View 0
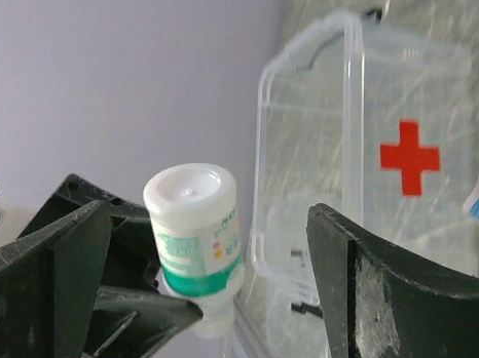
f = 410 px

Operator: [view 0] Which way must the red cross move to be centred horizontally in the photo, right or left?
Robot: Left
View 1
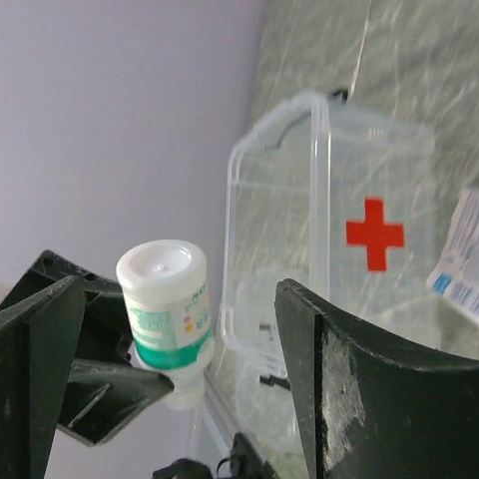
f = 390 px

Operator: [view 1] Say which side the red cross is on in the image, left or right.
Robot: Right
